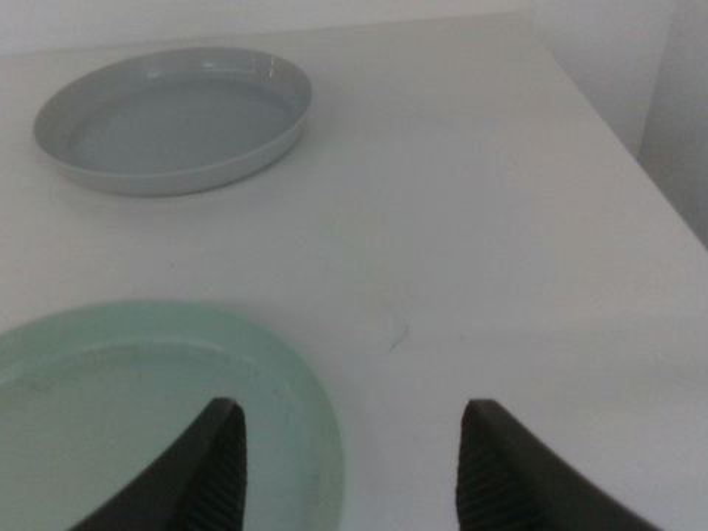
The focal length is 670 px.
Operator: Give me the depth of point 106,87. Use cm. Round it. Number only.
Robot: 50
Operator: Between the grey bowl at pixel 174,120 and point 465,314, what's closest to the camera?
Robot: point 465,314
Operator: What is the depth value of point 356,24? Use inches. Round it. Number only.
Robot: 23
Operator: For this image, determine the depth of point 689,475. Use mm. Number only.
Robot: 252
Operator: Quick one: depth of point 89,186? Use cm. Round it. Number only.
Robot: 40
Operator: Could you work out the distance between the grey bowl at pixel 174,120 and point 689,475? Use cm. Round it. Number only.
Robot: 38
